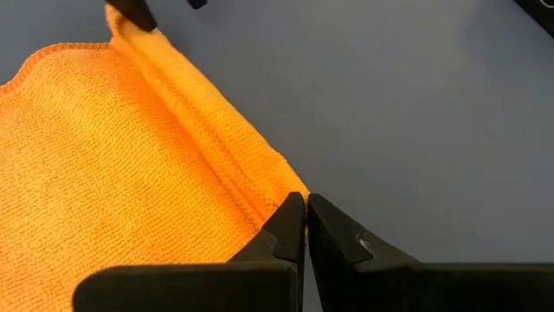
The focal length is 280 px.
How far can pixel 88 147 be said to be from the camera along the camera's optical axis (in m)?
0.130

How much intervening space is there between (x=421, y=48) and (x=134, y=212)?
0.192 meters

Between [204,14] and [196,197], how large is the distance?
4.90 inches

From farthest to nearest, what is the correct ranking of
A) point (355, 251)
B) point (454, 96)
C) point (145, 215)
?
1. point (454, 96)
2. point (145, 215)
3. point (355, 251)

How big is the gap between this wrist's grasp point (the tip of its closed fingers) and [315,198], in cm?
1.1

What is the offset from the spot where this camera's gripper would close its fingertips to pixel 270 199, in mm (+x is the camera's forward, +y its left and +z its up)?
(9, 14, 2)

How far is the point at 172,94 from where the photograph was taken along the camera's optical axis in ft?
0.447

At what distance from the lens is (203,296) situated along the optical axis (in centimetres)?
3.6

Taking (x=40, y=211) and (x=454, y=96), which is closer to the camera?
(x=40, y=211)

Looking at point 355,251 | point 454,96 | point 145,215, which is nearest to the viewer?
point 355,251

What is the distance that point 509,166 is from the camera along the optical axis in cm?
15.3

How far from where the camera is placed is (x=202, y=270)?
0.117 feet

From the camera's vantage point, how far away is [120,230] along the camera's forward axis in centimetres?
11.9

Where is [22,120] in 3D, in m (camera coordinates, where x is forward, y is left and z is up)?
(0.134, 0.124, 0.018)

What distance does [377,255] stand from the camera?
0.200 feet

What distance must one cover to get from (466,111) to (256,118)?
0.407ft

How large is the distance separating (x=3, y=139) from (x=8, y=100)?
21mm

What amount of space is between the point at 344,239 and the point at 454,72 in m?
0.160

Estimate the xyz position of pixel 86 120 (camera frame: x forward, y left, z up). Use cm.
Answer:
(13.3, 9.2, 1.8)

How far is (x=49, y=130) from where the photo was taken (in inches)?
5.22

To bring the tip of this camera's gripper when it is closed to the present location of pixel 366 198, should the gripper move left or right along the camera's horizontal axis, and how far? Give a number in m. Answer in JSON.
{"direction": "right", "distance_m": 0.034}

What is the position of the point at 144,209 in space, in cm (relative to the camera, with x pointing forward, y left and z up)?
(12.1, 5.8, -2.2)

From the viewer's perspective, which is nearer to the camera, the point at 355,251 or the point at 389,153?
the point at 355,251

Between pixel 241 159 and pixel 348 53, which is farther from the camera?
pixel 348 53

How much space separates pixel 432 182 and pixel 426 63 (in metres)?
0.079

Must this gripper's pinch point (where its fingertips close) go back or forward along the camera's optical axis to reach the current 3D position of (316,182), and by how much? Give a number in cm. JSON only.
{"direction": "forward", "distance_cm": 3.4}

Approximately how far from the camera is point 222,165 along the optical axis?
0.125 metres
